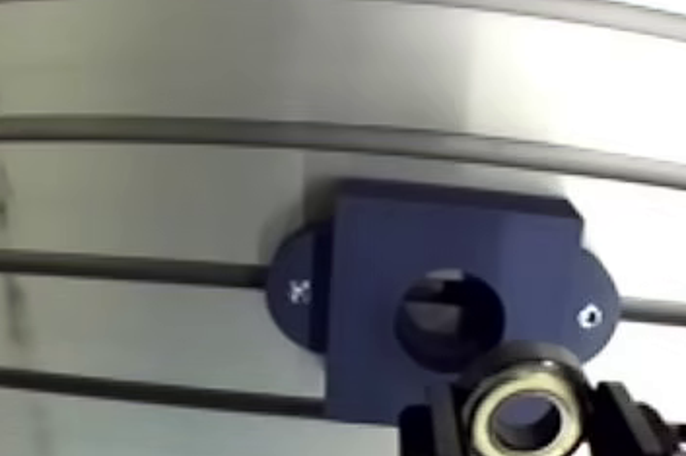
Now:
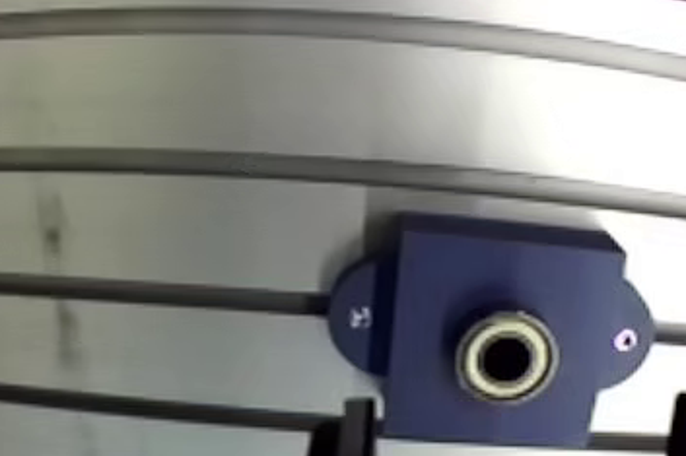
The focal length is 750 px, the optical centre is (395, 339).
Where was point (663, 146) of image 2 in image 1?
[636, 107]
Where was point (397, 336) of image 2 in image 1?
[335, 311]
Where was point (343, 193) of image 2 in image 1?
[280, 158]
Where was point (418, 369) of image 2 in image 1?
[358, 346]
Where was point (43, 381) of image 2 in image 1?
out of view
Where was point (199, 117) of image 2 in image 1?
[141, 81]
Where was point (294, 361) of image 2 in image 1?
[243, 339]
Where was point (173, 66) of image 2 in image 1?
[115, 30]
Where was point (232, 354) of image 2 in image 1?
[179, 330]
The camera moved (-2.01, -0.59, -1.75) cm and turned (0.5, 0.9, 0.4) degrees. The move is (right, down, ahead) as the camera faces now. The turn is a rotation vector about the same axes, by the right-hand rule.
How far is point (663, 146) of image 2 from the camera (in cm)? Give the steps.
Match in image 1: (636, 107)
Lens distortion: too large to triangulate
Depth by eye ≈ 24.3 cm
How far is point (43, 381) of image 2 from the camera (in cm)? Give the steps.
Match in image 1: out of view, so can't triangulate
Depth by eye ≈ 28.2 cm
